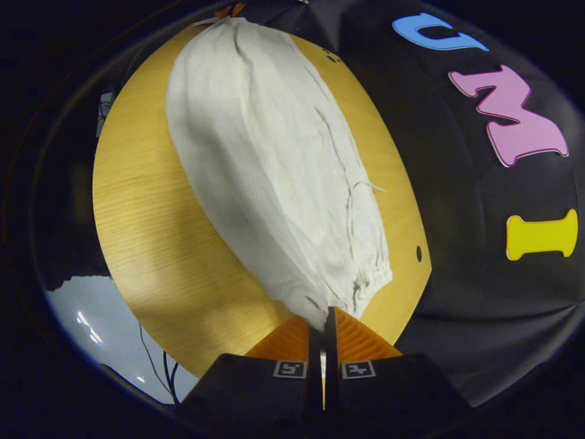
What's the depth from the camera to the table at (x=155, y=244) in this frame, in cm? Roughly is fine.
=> 12
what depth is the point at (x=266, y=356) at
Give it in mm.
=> 72
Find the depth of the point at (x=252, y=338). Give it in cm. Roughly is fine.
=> 15
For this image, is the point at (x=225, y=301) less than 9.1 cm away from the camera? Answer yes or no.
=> no
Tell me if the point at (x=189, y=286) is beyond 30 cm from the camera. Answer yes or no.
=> no
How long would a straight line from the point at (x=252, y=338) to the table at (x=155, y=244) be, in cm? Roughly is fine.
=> 12
